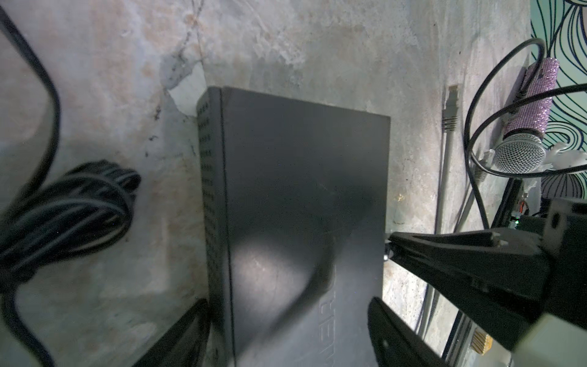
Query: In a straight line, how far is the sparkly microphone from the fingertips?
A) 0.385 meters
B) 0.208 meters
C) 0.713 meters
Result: A)
